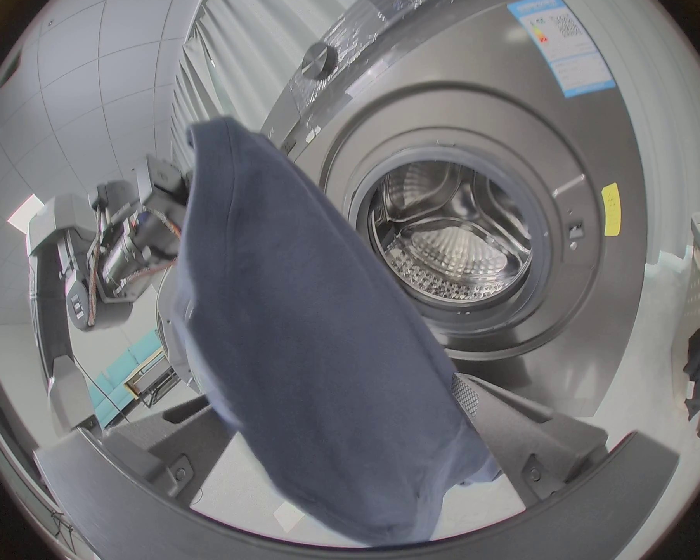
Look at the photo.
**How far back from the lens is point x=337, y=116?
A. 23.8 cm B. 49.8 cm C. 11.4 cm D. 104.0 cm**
A. 23.8 cm

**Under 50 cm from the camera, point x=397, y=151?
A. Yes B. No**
A. Yes

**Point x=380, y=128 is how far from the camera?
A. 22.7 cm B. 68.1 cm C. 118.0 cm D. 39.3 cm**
A. 22.7 cm

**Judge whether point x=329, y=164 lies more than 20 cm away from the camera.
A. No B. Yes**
B. Yes

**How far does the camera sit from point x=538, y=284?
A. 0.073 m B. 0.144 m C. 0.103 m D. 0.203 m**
D. 0.203 m

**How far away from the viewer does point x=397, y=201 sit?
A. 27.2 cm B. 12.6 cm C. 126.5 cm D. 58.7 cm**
D. 58.7 cm

